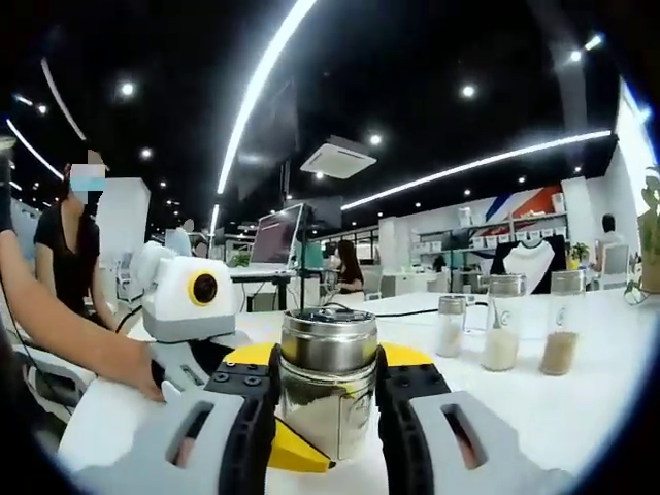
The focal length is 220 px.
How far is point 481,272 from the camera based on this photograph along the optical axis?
3.678 meters

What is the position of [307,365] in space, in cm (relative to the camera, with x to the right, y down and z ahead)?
(-0.8, 4.9, 8.1)

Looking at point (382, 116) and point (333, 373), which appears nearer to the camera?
point (333, 373)

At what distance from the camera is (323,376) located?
7.8 cm

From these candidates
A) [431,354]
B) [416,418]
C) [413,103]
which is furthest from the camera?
[413,103]

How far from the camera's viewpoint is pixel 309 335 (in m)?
0.084

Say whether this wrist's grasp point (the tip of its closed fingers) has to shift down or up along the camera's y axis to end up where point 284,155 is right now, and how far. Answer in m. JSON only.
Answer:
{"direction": "up", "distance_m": 0.362}

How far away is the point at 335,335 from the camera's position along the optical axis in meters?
0.083

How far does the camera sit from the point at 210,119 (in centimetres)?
235.4

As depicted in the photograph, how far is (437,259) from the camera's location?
16.006 ft

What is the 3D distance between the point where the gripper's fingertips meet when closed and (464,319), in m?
0.235

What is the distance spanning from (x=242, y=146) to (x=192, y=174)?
12.552 feet

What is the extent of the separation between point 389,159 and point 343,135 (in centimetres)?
109.4

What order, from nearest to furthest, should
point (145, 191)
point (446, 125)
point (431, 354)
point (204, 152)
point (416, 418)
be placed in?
point (416, 418) < point (431, 354) < point (446, 125) < point (204, 152) < point (145, 191)

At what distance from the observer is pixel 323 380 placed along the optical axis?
3.08 inches

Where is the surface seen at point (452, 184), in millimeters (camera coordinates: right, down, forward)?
(2981, -1523, 4465)

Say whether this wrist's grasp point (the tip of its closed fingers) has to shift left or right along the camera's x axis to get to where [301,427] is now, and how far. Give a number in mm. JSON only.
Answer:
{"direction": "left", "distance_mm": 25}

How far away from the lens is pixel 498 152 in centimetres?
279.6

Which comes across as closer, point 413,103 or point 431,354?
point 431,354

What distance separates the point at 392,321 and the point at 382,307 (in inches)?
7.32

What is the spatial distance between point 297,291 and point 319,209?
83.8 centimetres

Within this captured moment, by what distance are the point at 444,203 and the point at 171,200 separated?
24.435 feet

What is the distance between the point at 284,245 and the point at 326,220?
1.390 metres

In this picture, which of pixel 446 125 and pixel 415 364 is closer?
pixel 415 364

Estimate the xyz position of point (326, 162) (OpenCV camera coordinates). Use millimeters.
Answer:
(-25, -1356, 3292)

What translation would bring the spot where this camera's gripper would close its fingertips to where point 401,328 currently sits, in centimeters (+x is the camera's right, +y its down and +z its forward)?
(15.3, 12.5, 31.5)

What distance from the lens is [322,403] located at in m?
0.078
